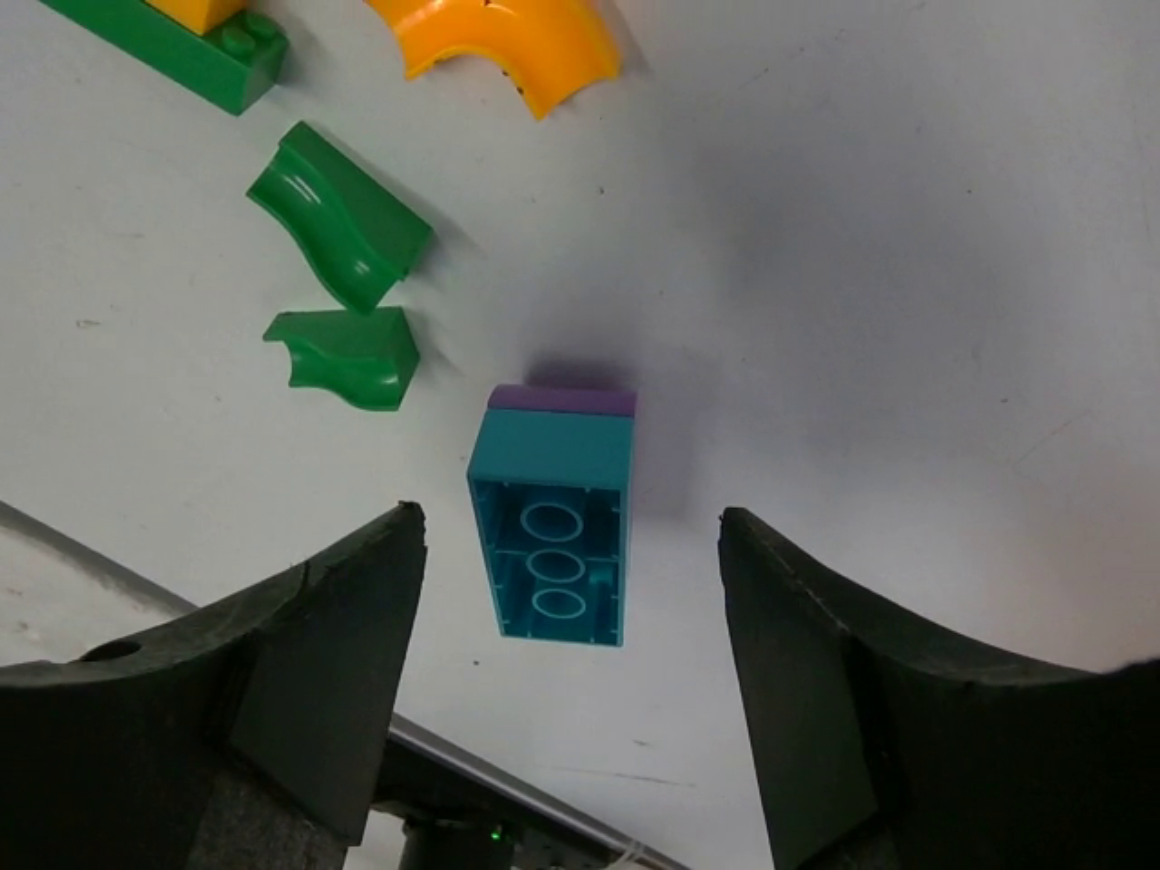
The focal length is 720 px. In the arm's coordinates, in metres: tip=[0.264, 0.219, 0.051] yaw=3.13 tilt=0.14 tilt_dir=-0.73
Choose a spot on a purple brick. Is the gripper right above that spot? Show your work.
Purple brick: at (606, 403)
Where the gripper would land: (569, 519)
Gap right in the image ≈ 0.005 m
Gap up in the image ≈ 0.014 m
Image right, in the arm's axes = (cos(yaw), sin(yaw)) = (cos(3.13), sin(3.13)) = (-1.000, 0.012)
Image up, in the arm's axes = (-sin(yaw), cos(yaw)) = (-0.012, -1.000)
Move = gap right × image right + gap up × image up = 0.005 × (-1.000, 0.012) + 0.014 × (-0.012, -1.000) = (-0.005, -0.014) m
New position = tip + move = (0.264, 0.219) + (-0.005, -0.014) = (0.259, 0.205) m
Distance to move = √((-0.005)² + (-0.014)²) = 0.015 m
Lined up (within 0.02 m)? 0.015 < 0.02, so yes
